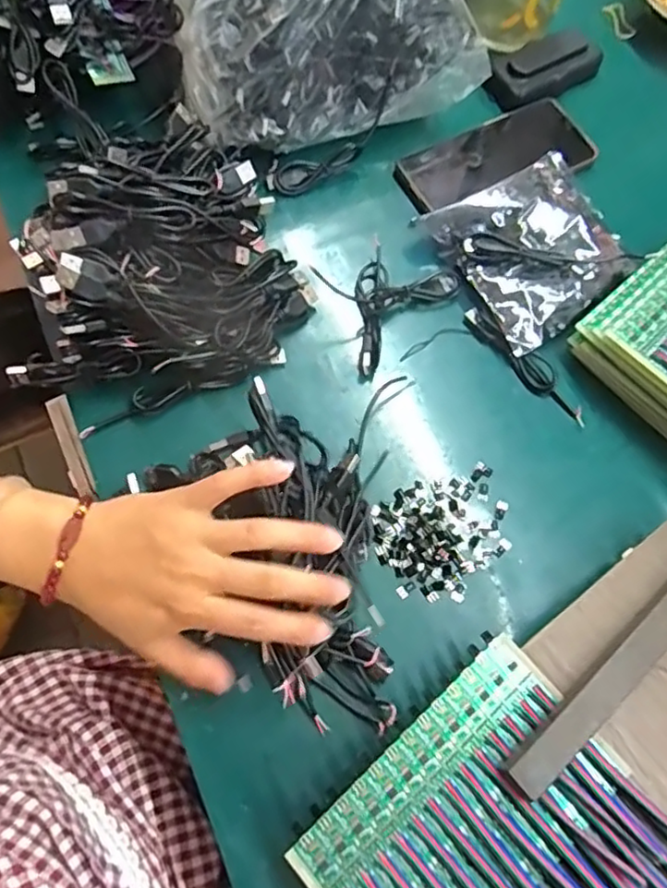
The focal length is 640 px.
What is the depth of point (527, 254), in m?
0.48
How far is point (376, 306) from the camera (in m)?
0.48
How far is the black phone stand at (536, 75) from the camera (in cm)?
57.3
